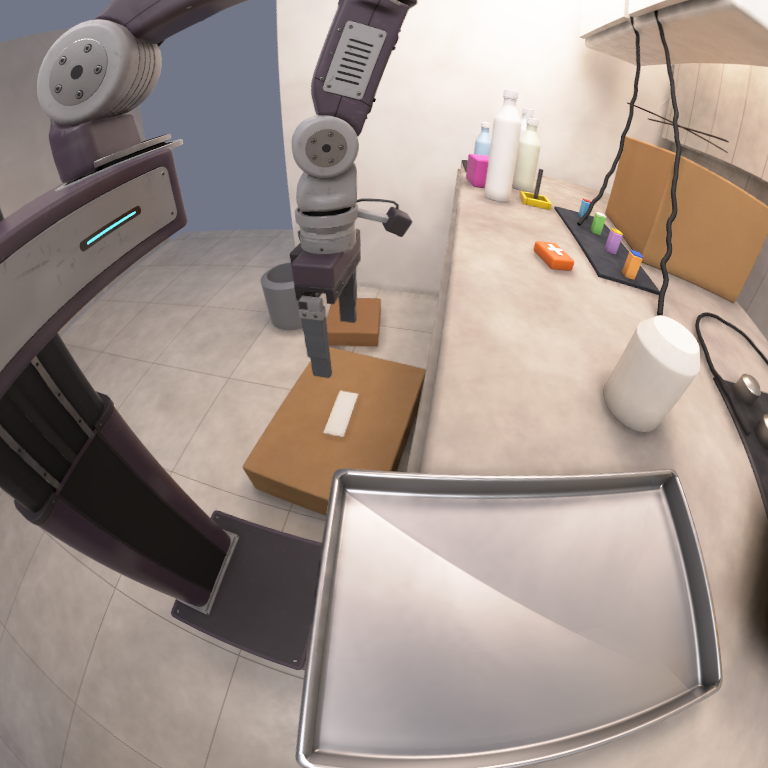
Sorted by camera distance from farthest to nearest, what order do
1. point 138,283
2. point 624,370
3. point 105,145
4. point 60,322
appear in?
point 138,283
point 624,370
point 105,145
point 60,322

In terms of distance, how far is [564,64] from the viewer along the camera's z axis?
41.60 inches

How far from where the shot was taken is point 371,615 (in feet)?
0.779

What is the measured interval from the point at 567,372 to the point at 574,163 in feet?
5.704

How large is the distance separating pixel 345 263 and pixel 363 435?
97.7cm

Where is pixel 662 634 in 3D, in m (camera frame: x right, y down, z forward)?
(0.265, 0.238, 0.193)

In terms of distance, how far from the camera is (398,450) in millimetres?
1265

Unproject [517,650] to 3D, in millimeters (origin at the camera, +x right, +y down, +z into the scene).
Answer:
(108, 216, 211)

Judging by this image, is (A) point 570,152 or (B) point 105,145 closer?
(B) point 105,145

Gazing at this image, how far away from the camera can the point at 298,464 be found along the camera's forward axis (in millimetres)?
1204

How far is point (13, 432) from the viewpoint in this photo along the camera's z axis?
26.6 centimetres

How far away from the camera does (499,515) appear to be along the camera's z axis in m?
0.299

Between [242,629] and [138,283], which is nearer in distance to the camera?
[242,629]

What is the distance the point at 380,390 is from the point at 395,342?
56.3 centimetres

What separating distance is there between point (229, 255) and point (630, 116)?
3052 mm

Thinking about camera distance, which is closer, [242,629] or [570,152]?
[242,629]

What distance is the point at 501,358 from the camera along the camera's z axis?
1.507 feet

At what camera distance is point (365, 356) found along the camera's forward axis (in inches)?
62.93

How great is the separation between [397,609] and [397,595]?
1.2cm

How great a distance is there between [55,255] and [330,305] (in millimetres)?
1929

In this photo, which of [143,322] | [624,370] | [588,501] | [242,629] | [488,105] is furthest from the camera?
[143,322]

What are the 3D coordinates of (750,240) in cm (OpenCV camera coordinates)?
(104.7, -41.0, 53.4)

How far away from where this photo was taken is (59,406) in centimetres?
34.8
